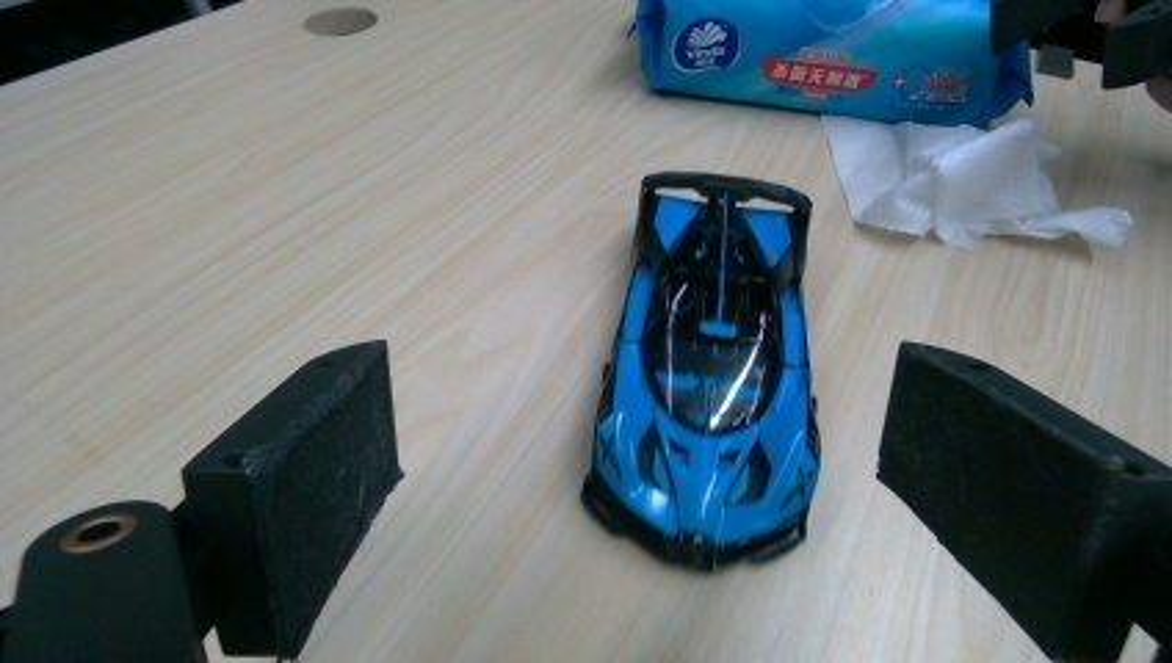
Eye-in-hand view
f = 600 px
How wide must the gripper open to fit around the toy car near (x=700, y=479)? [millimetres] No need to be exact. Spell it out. sixty-three millimetres
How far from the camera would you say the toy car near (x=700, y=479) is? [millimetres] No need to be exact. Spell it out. one hundred seventy-two millimetres
